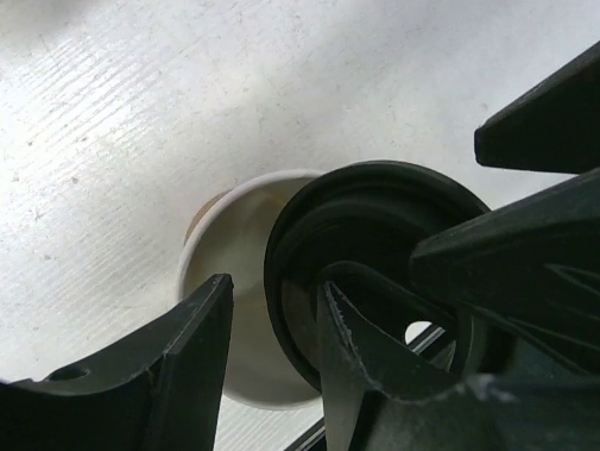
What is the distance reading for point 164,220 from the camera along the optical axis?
0.236 meters

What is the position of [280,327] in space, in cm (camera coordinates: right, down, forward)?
(-0.6, 3.4, 15.5)

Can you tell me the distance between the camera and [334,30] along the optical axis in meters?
0.249

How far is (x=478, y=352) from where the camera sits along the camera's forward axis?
0.426 ft

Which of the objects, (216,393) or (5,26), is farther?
(5,26)

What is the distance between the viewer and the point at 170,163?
23.3 centimetres

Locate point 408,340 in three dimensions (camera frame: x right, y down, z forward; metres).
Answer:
(0.068, 0.073, 0.294)

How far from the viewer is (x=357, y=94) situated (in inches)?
10.18

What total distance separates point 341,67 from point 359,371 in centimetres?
20.8

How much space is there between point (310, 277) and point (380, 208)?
32mm

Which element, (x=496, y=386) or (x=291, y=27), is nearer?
(x=496, y=386)

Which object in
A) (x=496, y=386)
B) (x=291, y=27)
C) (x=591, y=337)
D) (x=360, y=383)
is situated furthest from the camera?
(x=291, y=27)

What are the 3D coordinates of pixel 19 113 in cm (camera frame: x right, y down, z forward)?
(-12.8, -5.1, 20.9)

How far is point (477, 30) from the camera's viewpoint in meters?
0.276

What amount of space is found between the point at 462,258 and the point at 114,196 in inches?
7.02

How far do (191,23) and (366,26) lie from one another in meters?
0.093

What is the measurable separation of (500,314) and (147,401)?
3.16 inches

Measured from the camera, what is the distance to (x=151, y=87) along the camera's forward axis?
22.5 cm

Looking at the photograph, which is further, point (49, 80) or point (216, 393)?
point (49, 80)

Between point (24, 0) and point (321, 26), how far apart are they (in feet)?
0.460

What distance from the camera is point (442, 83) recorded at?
274 millimetres

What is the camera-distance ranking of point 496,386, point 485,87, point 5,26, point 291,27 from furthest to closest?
point 485,87 > point 291,27 > point 5,26 > point 496,386

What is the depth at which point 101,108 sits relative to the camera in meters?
0.220
